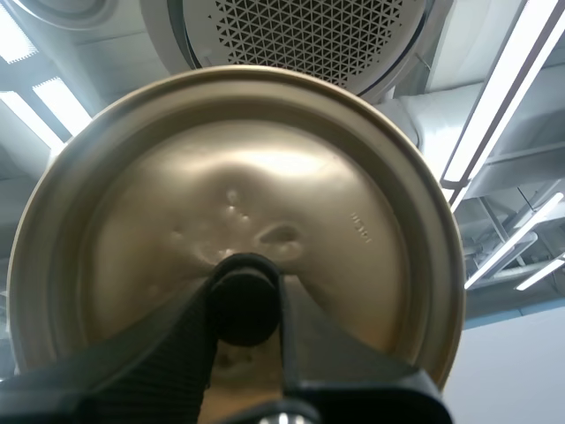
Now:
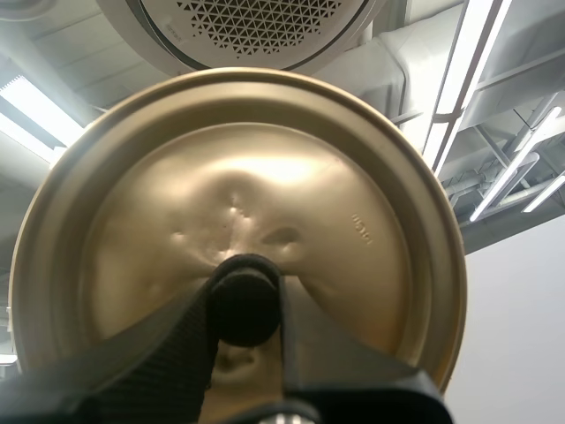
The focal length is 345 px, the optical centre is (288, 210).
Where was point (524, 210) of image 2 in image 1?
[517, 287]
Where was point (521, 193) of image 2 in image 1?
[516, 269]
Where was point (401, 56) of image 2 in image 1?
[418, 121]
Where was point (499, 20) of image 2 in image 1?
[513, 105]
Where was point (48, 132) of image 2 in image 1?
[69, 131]
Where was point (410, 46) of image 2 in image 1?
[427, 113]
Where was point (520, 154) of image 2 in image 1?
[519, 231]
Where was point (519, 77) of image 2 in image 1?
[526, 159]
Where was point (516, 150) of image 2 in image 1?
[516, 227]
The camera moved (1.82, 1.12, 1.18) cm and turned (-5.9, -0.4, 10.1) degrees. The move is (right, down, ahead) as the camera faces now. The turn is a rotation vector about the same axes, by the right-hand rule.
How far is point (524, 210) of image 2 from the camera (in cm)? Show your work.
Same point in image 1: (517, 287)
Lens distortion: small
With the camera's turn undone = (517, 287) rotated by (5.9, 0.4, -10.1) degrees = (525, 210)
Shift in x = 525 − 524 = 1 px, too small to triangulate
Depth by eye ≈ 539.5 cm
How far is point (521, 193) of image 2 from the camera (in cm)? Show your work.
Same point in image 1: (516, 269)
Lens distortion: small
With the camera's turn undone = (516, 269) rotated by (5.9, 0.4, -10.1) degrees = (522, 192)
Shift in x = 522 − 521 = 1 px, too small to triangulate
Depth by eye ≈ 513.5 cm
